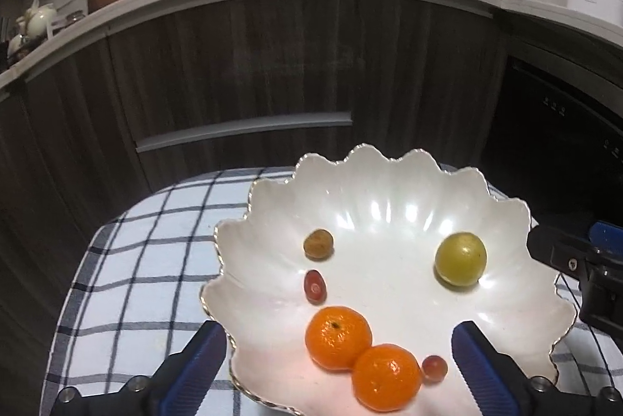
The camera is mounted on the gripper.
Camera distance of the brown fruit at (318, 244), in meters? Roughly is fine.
approx. 0.26m
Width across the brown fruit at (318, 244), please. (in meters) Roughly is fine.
approx. 0.03m
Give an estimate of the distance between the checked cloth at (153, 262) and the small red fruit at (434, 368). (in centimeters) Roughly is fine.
approx. 29cm
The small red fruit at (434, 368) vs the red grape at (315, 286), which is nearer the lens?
the small red fruit
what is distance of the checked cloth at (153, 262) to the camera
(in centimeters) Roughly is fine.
approx. 27cm
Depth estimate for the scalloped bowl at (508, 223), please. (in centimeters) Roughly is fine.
approx. 25cm
